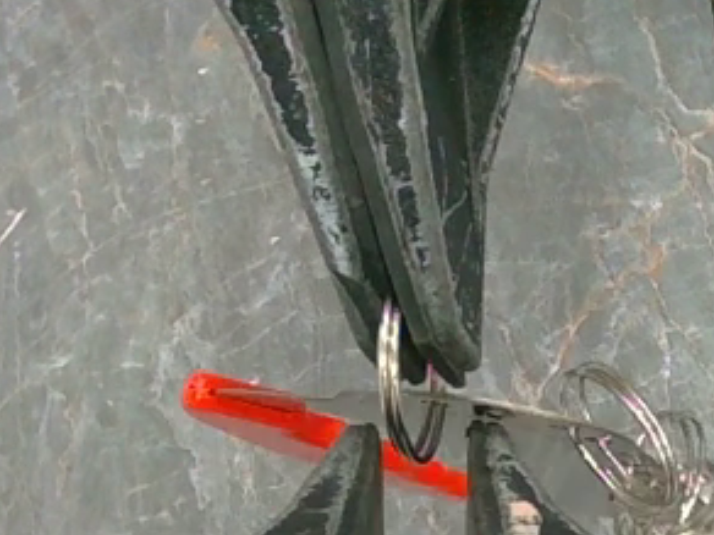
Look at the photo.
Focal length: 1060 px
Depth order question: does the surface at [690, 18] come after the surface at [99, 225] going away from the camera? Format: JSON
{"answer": false}
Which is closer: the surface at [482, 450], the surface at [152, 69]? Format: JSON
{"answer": "surface at [482, 450]"}
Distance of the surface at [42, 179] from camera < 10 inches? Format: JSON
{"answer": false}
